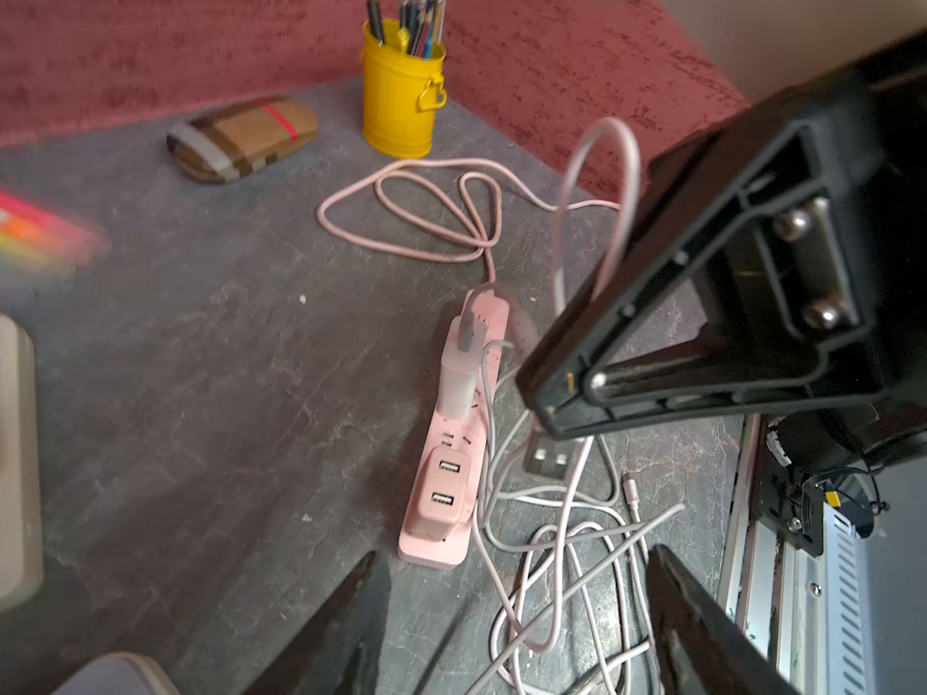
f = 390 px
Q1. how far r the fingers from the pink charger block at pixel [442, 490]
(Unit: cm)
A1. approx 13.7 centimetres

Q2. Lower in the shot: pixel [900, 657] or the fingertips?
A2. Pixel [900, 657] is lower in the shot.

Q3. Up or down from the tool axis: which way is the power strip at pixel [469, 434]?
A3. Shift down.

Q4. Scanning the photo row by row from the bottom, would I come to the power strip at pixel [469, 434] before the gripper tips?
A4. No.

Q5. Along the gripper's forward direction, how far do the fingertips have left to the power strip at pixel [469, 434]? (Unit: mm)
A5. Something like 175 millimetres.

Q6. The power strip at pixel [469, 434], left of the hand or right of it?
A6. Going by the photo, left.

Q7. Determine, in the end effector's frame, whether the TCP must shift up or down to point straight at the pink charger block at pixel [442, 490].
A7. It's down.

